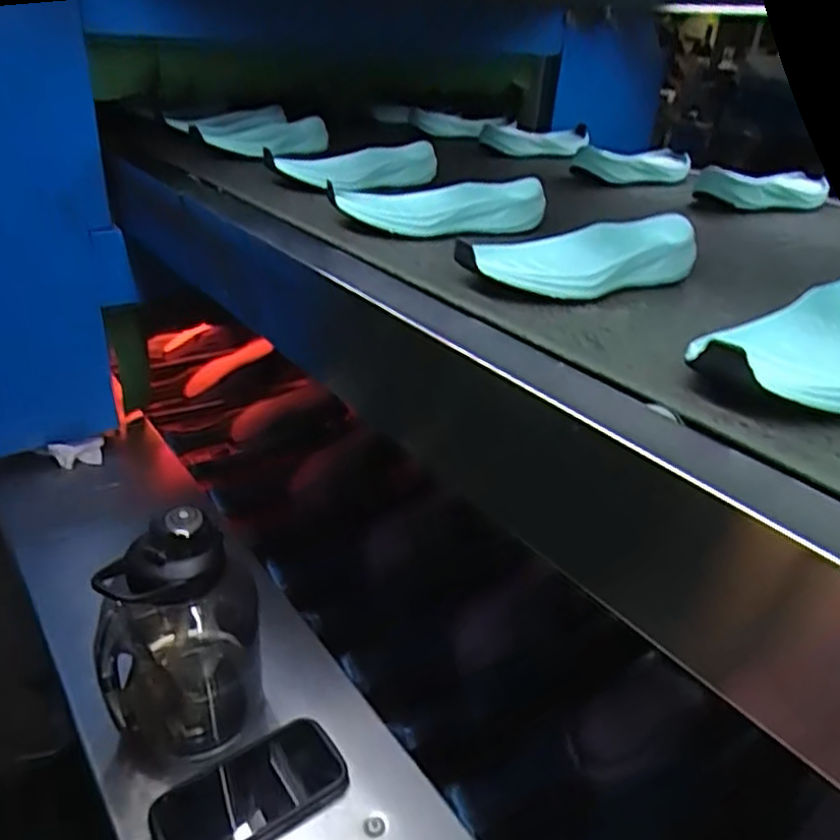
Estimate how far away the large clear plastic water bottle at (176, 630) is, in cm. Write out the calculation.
Edges: (174, 506), (181, 757)
Physical span: about 22.2 cm
Span in pixels = sqrt((181 - 174)^2 + (757 - 506)^2) = 251 px
Focal length: about 700 px
Distance from the camera = focal length * physical span / span in pixels = 700 * 22.2 / 251 = 61.9 cm
